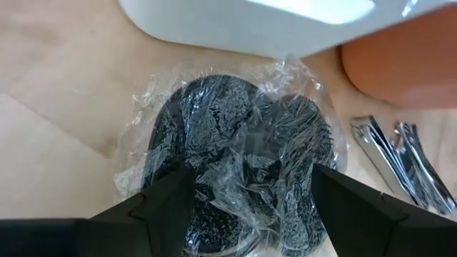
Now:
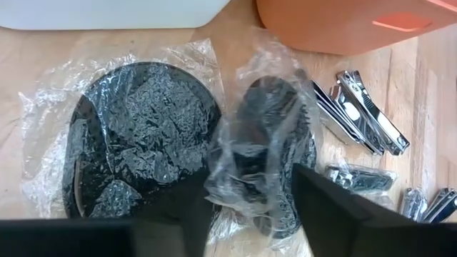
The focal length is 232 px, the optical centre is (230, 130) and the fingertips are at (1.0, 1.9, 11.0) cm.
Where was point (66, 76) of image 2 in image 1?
[171, 77]
